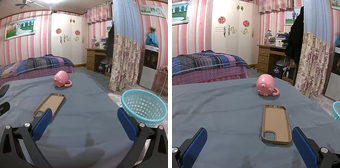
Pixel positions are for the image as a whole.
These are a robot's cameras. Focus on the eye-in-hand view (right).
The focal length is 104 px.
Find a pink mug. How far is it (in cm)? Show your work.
Pixel: (265, 87)
Edge pixels: (261, 75), (269, 95)
Apparent size = √((269 − 261)² + (95 − 75)²) = 22 px
True size ≈ 9.0 cm
Distance from the camera = focal length × true size / apparent size = 104 × 9.0 / 22 = 42.5 cm
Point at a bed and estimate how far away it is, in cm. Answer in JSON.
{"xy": [181, 68], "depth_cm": 94.1}
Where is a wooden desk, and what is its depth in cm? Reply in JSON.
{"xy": [270, 59], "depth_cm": 232.7}
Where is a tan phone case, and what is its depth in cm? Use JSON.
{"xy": [276, 124], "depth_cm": 27.5}
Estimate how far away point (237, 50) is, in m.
2.680
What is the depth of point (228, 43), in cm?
243.8
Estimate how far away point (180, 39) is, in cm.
206.0
